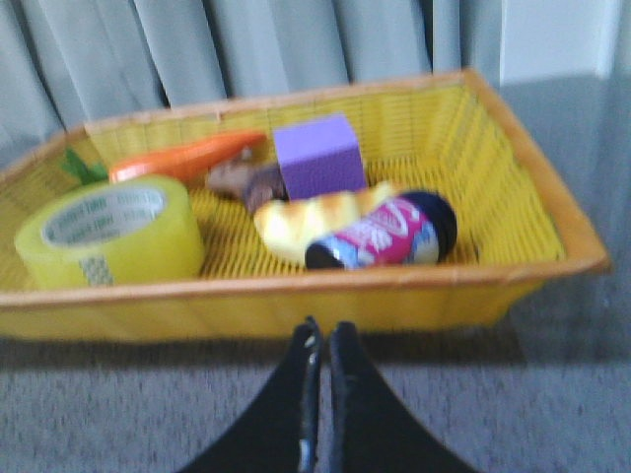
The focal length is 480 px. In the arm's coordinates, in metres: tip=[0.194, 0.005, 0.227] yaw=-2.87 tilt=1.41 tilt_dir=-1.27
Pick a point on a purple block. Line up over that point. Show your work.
Purple block: at (318, 155)
Spot straight below the gripper: below the image
Error right in the image: about -0.006 m
Error up in the image: about 0.236 m
Image right, in the arm's axes = (cos(yaw), sin(yaw)) = (cos(-2.87), sin(-2.87)) = (-0.963, -0.268)
Image up, in the arm's axes = (-sin(yaw), cos(yaw)) = (0.268, -0.963)
Move = error right * image right + error up * image up = -0.006 * (-0.963, -0.268) + 0.236 * (0.268, -0.963) = (0.069, -0.226) m
New position = tip + move = (0.194, 0.005) + (0.069, -0.226) = (0.263, -0.221) m
Distance to move = sqrt(0.069^2 + (-0.226)^2) = 0.236 m
Lined up to begin with (within 0.02 m)? 0.236 >= 0.02, so no
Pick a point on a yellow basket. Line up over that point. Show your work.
Yellow basket: at (441, 133)
Spot straight below the gripper: below the image
Error right in the image: about 0.097 m
Error up in the image: about 0.320 m
Image right, in the arm's axes = (cos(yaw), sin(yaw)) = (cos(-2.87), sin(-2.87)) = (-0.963, -0.268)
Image up, in the arm's axes = (-sin(yaw), cos(yaw)) = (0.268, -0.963)
Move = error right * image right + error up * image up = 0.097 * (-0.963, -0.268) + 0.320 * (0.268, -0.963) = (-0.008, -0.334) m
New position = tip + move = (0.194, 0.005) + (-0.008, -0.334) = (0.186, -0.329) m
Distance to move = sqrt((-0.008)^2 + (-0.334)^2) = 0.334 m
Lined up to begin with (within 0.02 m)? 0.334 >= 0.02, so no
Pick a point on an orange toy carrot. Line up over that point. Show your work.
Orange toy carrot: at (184, 162)
Spot straight below the gripper: below the image
Error right in the image: about -0.129 m
Error up in the image: about 0.316 m
Image right, in the arm's axes = (cos(yaw), sin(yaw)) = (cos(-2.87), sin(-2.87)) = (-0.963, -0.268)
Image up, in the arm's axes = (-sin(yaw), cos(yaw)) = (0.268, -0.963)
Move = error right * image right + error up * image up = -0.129 * (-0.963, -0.268) + 0.316 * (0.268, -0.963) = (0.209, -0.270) m
New position = tip + move = (0.194, 0.005) + (0.209, -0.270) = (0.403, -0.265) m
Distance to move = sqrt(0.209^2 + (-0.270)^2) = 0.341 m
Lined up to begin with (within 0.02 m)? 0.341 >= 0.02, so no
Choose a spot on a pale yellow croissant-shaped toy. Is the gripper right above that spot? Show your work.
Pale yellow croissant-shaped toy: at (288, 226)
Spot straight below the gripper: below the image
Error right in the image: about -0.032 m
Error up in the image: about 0.187 m
Image right, in the arm's axes = (cos(yaw), sin(yaw)) = (cos(-2.87), sin(-2.87)) = (-0.963, -0.268)
Image up, in the arm's axes = (-sin(yaw), cos(yaw)) = (0.268, -0.963)
Move = error right * image right + error up * image up = -0.032 * (-0.963, -0.268) + 0.187 * (0.268, -0.963) = (0.081, -0.172) m
New position = tip + move = (0.194, 0.005) + (0.081, -0.172) = (0.275, -0.167) m
Distance to move = sqrt(0.081^2 + (-0.172)^2) = 0.190 m
Lined up (within 0.02 m)? 0.190 >= 0.02, so no
